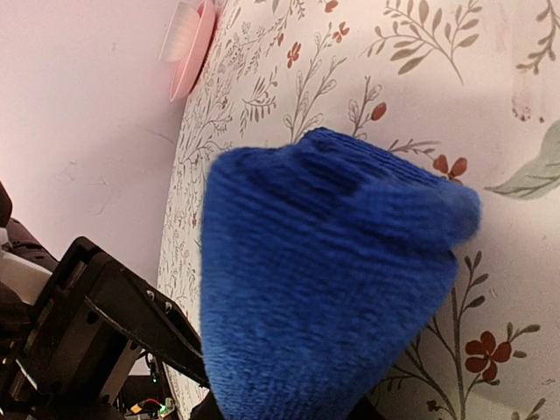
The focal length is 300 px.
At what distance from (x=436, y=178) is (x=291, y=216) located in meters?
0.04

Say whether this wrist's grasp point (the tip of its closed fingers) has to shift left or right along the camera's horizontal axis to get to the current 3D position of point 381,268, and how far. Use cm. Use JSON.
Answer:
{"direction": "right", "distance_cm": 1.9}

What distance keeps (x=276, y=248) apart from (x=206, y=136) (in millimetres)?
279

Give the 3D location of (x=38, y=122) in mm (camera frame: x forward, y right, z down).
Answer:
(426, -466, -164)

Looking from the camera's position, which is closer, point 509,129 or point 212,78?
point 509,129

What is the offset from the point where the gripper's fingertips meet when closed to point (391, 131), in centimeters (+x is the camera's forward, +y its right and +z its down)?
(0.1, 3.6, -7.8)

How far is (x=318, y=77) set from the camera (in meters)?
0.14

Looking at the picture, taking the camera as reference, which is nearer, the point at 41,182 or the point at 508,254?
the point at 508,254

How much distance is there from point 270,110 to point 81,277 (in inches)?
5.57

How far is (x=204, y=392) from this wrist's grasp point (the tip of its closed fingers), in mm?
191

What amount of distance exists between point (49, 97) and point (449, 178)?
643 millimetres

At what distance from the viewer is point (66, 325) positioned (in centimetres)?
9.3

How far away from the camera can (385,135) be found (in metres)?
0.10

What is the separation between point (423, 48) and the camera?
8.3cm

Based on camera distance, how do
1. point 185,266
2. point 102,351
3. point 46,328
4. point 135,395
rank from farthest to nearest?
1. point 135,395
2. point 185,266
3. point 102,351
4. point 46,328

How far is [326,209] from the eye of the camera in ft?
0.20

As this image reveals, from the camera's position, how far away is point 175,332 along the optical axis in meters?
0.11

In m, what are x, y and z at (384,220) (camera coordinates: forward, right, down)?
(0.058, 0.021, 0.002)

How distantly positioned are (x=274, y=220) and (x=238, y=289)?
0.02 metres

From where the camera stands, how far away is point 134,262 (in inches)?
22.23

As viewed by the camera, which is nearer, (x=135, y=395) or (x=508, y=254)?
(x=508, y=254)

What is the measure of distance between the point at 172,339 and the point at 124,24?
0.63m

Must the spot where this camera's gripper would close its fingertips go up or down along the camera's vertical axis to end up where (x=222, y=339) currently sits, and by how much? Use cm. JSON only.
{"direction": "up", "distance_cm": 2.2}

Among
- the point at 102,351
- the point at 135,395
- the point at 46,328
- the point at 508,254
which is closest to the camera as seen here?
the point at 508,254

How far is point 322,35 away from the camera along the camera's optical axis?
0.14 metres

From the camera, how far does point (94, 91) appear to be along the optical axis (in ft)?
1.56

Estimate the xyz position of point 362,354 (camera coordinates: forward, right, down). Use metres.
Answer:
(0.059, 0.018, 0.032)
